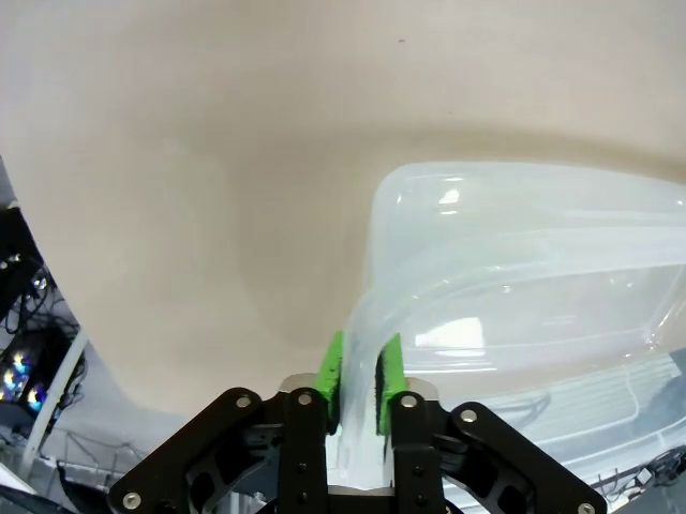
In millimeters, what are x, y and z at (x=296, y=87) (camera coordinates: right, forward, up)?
(-17, 162, 80)

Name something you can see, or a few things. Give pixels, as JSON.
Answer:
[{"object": "tub", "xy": [515, 246]}]

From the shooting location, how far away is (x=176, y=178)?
0.174 meters

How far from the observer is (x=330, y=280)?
221 millimetres

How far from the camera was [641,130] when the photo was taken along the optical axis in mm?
200

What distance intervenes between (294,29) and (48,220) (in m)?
0.160

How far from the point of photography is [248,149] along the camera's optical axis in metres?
0.174

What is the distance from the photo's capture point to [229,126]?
16.6cm

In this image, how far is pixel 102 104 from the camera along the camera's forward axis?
146 millimetres

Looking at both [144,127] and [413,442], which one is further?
[144,127]

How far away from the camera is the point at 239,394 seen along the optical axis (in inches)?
4.18

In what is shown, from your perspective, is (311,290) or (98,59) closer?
(98,59)

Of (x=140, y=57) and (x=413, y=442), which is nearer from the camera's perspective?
(x=413, y=442)

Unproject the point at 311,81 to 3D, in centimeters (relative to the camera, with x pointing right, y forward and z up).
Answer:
(-1.0, 16.1, 8.2)

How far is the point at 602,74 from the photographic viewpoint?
17.5 cm

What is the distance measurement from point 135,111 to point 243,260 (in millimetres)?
96

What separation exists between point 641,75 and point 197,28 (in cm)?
26.8

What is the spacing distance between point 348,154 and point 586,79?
0.501 feet
